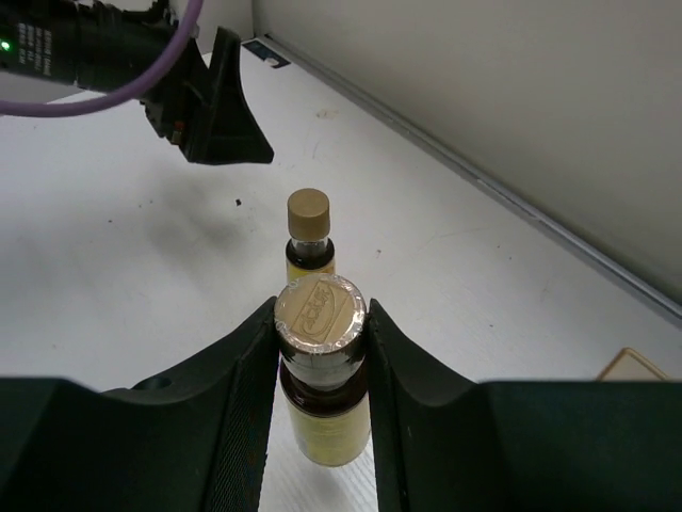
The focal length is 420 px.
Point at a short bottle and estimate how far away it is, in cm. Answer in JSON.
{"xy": [309, 250], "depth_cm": 29.6}
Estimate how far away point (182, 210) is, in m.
0.48
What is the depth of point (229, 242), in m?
0.45
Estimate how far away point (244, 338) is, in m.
0.10
